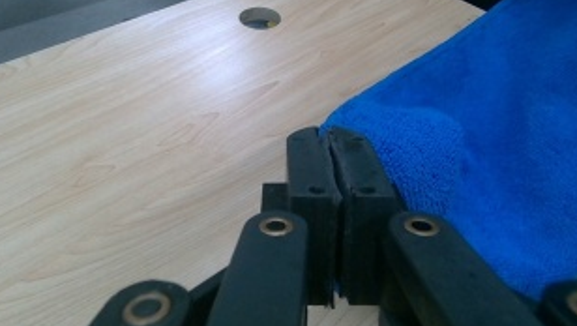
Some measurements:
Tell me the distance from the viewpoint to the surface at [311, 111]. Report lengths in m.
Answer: 0.375 metres
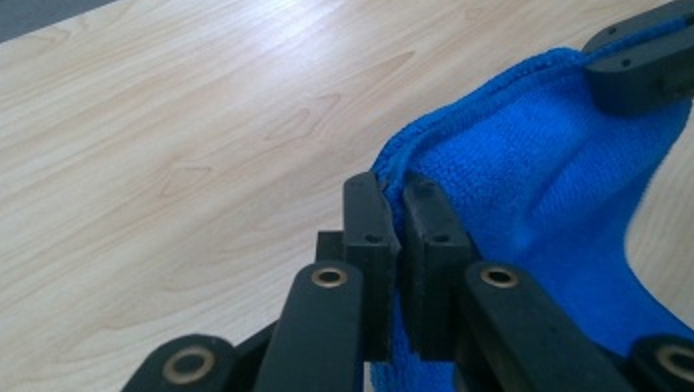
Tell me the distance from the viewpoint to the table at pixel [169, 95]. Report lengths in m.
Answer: 0.285 metres
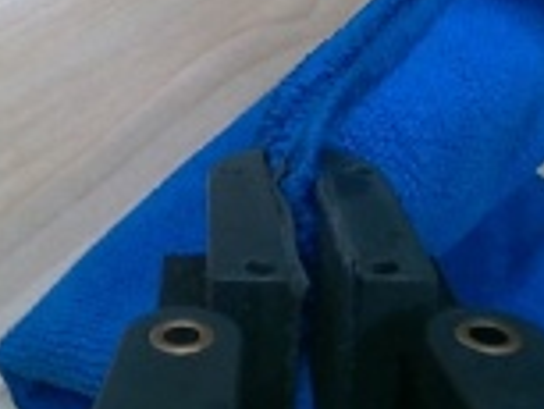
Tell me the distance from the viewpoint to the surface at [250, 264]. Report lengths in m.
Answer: 0.077 metres
